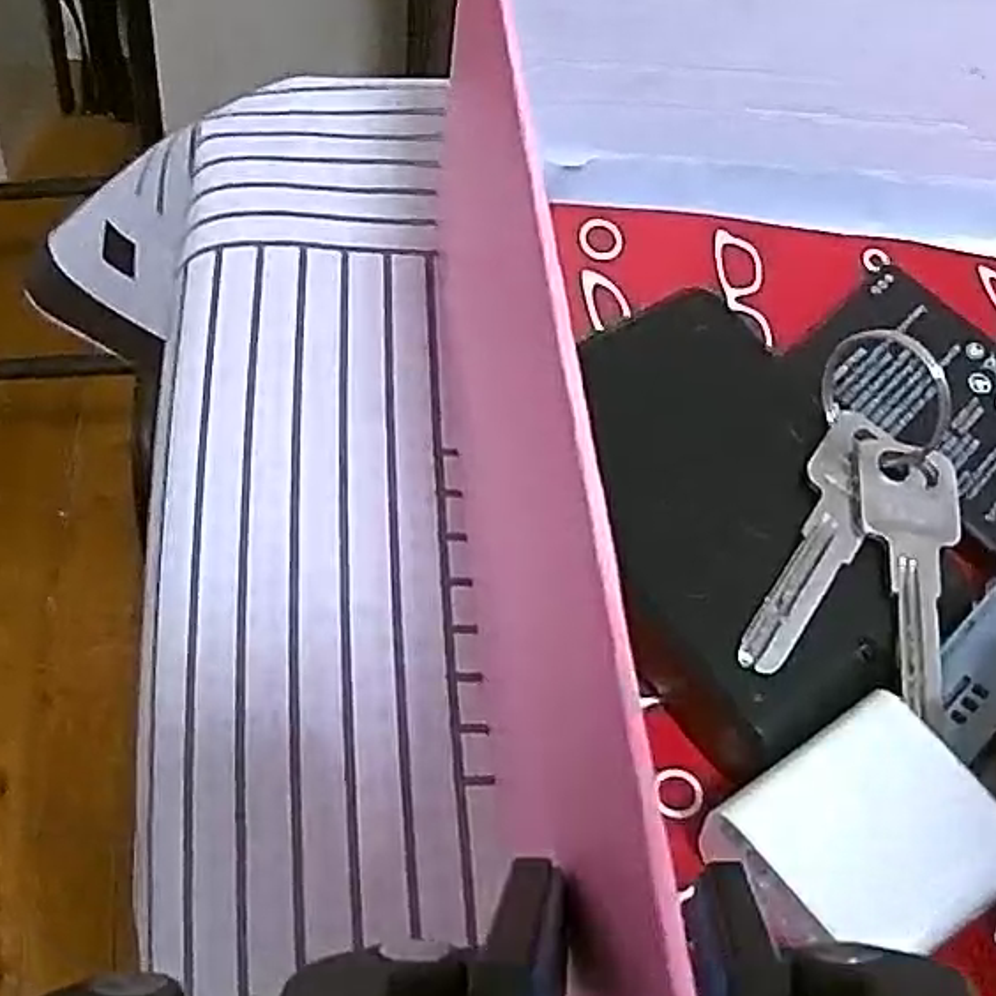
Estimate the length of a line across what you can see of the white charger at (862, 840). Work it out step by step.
True span ≈ 4.2 cm
Edge pixels: (788, 756), (949, 939)
Span in the image = √((949 - 788)² + (939 - 756)²) = 244 px
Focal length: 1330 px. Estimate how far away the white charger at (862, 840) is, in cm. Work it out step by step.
Distance = focal length × true span / span in the image = 1330 × 4.2 / 244 = 22.9 cm
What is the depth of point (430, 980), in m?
0.101
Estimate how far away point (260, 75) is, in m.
1.039
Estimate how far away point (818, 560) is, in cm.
24.7
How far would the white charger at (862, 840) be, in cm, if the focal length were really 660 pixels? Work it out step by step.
Distance = focal length × true span / span in the image = 660 × 4.2 / 244 = 11.4 cm
